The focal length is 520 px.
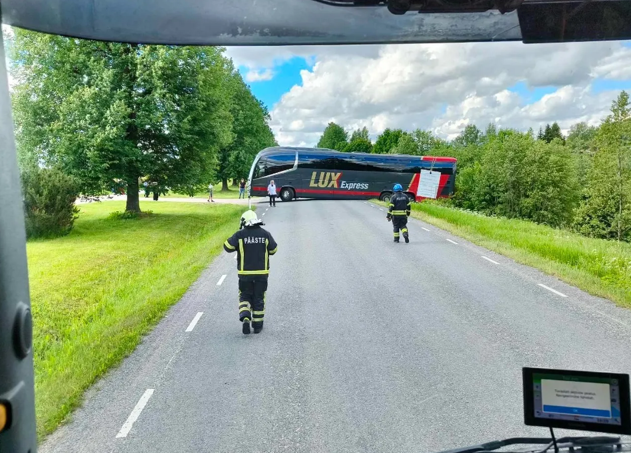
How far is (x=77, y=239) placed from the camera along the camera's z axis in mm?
3051

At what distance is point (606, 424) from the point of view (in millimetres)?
1441

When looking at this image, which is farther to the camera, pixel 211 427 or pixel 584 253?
pixel 584 253

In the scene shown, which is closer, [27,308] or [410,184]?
[27,308]

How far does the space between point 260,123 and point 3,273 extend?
2.11m

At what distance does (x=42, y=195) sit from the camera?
1.99m

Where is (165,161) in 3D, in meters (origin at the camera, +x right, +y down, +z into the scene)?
(-0.78, -0.34, 2.67)

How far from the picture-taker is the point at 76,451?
3465 millimetres

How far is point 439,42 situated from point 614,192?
8.31 m

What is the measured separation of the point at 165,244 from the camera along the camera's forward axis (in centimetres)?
476

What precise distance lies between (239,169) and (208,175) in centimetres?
73

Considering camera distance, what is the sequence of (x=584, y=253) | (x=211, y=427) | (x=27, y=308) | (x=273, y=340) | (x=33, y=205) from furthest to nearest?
(x=584, y=253) → (x=273, y=340) → (x=211, y=427) → (x=33, y=205) → (x=27, y=308)

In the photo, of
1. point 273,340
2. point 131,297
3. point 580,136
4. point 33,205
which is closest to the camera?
point 33,205

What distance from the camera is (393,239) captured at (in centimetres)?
1195

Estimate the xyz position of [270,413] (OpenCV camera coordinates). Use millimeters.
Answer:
(-354, 1480, 4134)

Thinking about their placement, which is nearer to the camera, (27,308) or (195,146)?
(27,308)

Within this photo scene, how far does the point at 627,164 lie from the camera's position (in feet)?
15.8

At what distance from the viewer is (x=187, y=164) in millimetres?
2811

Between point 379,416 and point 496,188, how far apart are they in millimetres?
6394

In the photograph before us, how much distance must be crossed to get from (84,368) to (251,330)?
2111mm

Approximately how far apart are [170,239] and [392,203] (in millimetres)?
4912

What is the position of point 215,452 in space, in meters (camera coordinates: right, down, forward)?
(-0.66, 1.49, 3.45)

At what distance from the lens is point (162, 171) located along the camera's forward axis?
106 inches
